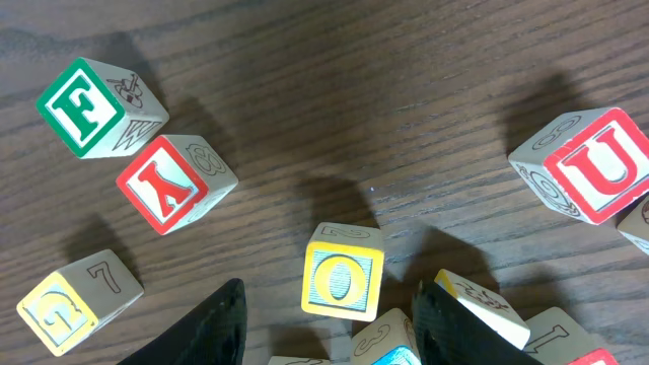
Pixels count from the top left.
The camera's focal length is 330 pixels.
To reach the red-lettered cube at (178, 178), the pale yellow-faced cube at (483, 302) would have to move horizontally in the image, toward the left.
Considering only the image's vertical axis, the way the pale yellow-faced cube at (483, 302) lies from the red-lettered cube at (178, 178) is down.
